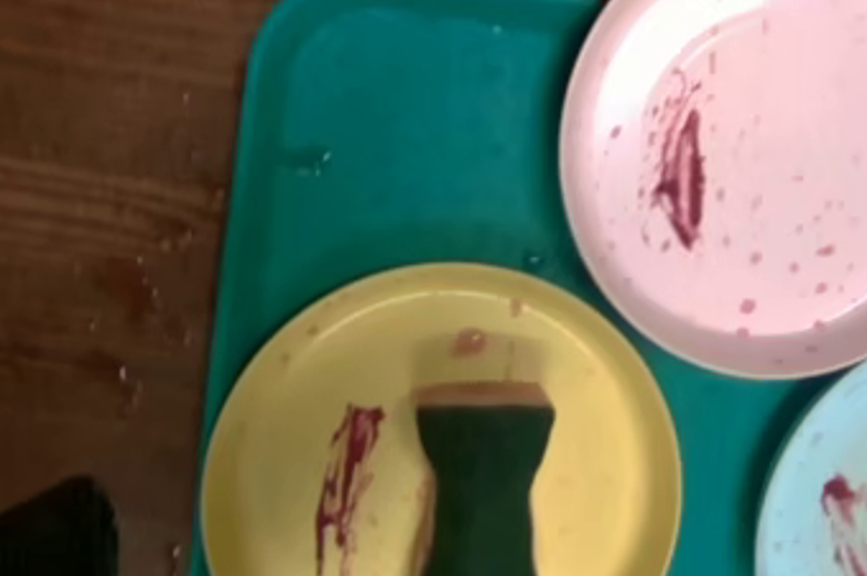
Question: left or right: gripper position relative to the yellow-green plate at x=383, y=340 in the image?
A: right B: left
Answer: A: right

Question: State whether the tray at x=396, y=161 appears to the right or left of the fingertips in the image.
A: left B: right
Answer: A: left

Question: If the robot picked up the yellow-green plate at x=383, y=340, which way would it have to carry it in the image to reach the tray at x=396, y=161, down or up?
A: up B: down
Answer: A: up

